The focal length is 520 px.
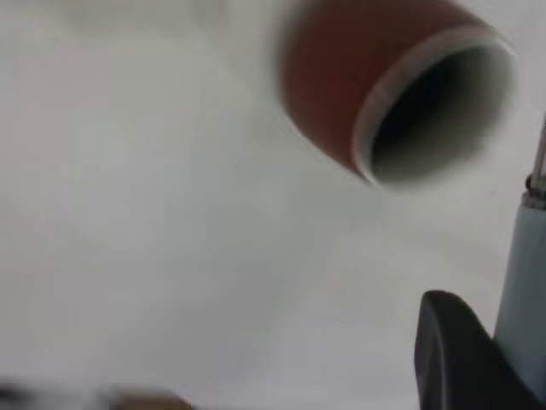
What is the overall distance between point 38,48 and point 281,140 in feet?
0.456

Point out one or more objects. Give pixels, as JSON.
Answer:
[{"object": "blue spoon", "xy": [521, 282]}]

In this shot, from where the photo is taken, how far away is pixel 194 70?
10.57 inches

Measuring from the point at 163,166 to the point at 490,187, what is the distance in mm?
276

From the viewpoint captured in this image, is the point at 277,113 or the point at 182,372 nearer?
the point at 277,113

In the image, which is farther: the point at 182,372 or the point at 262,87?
the point at 182,372

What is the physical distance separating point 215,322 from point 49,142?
0.191 m

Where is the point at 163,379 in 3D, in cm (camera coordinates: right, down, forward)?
(-9.0, 13.2, 41.3)

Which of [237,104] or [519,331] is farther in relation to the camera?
[237,104]

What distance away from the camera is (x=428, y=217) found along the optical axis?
0.423m

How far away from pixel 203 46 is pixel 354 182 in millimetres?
149

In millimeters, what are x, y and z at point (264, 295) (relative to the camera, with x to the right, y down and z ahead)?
(-11, 65, 400)

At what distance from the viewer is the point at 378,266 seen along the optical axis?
437 mm

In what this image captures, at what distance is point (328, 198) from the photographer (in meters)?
0.362

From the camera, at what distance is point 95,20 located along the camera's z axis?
0.773 feet

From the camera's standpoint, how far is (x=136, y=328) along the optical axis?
364 millimetres

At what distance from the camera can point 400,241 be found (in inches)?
16.84

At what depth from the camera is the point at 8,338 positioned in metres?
0.324
